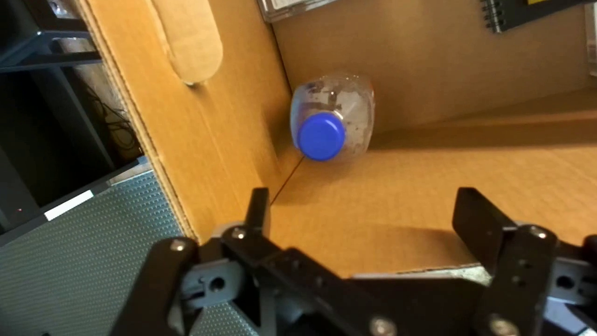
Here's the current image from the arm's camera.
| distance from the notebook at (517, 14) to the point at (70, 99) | 149.9 centimeters |
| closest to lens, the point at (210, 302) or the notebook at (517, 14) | the point at (210, 302) |
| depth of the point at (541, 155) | 22.4 centimeters |
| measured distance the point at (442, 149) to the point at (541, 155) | 7.2 centimeters |
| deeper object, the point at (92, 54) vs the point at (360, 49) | the point at (92, 54) |
